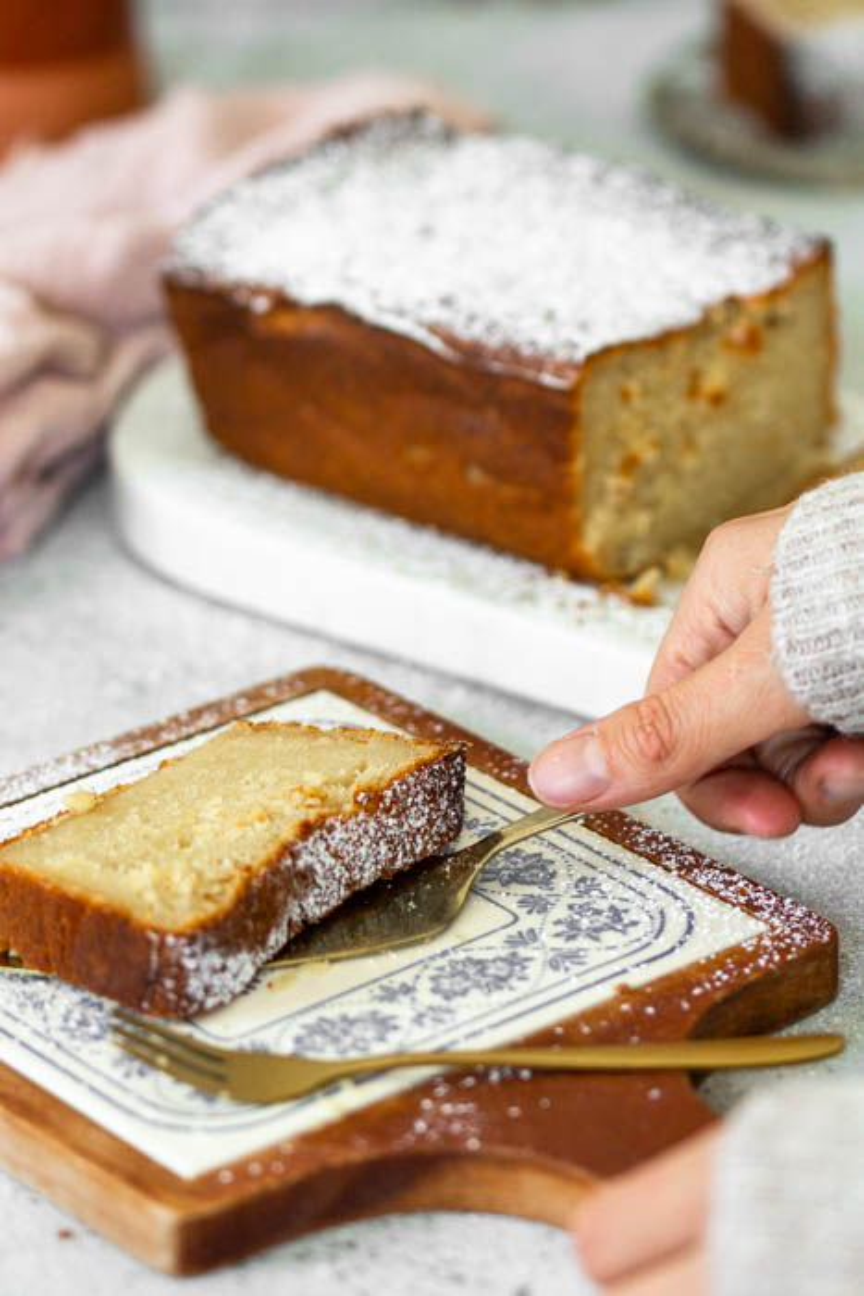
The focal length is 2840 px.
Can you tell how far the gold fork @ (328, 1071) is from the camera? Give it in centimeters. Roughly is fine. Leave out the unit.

57

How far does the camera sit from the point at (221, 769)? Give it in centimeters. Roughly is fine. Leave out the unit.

66

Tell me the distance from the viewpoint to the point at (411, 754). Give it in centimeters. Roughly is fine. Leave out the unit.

66

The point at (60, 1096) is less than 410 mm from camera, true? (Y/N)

N

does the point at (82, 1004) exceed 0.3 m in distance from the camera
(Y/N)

Y

